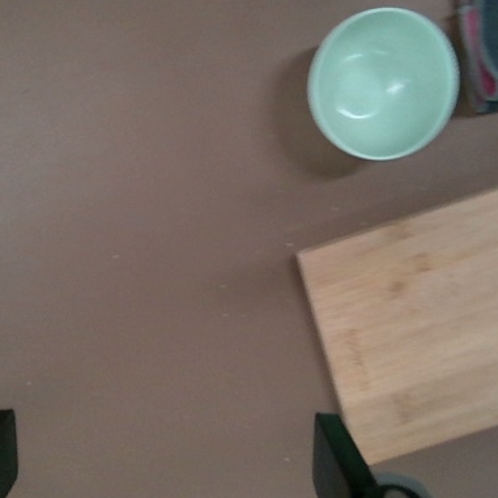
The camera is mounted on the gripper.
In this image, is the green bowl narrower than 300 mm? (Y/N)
Y

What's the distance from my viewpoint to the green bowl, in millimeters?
447 mm

